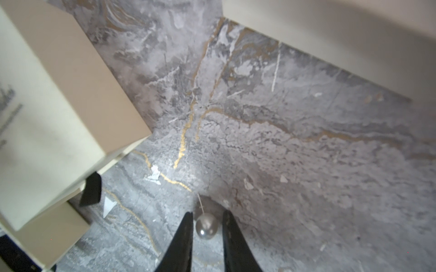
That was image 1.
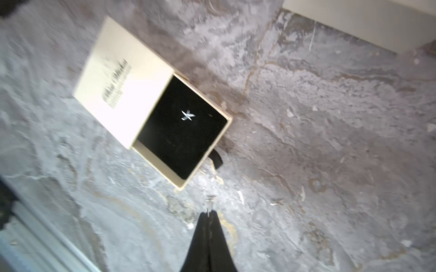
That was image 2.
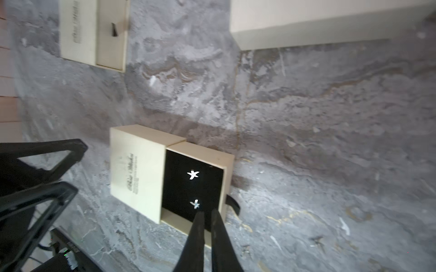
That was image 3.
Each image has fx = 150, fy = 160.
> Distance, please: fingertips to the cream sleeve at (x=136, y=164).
101 mm
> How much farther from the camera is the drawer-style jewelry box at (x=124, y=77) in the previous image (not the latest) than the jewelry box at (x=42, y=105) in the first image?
69 mm
